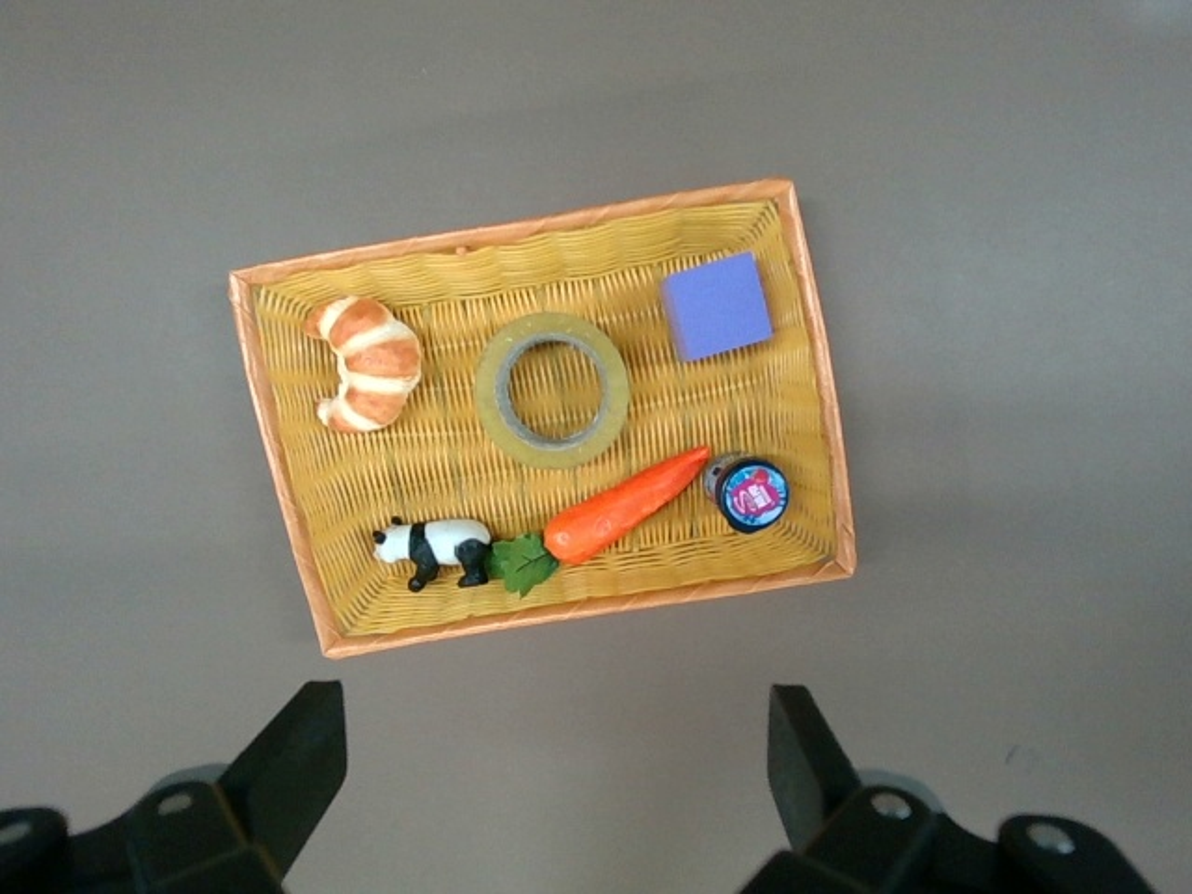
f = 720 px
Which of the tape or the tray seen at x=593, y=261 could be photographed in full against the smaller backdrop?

The tape

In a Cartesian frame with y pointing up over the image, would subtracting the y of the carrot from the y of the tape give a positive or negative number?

Positive

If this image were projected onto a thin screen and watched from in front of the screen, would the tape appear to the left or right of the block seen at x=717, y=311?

Left

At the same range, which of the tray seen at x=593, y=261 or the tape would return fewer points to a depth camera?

The tape

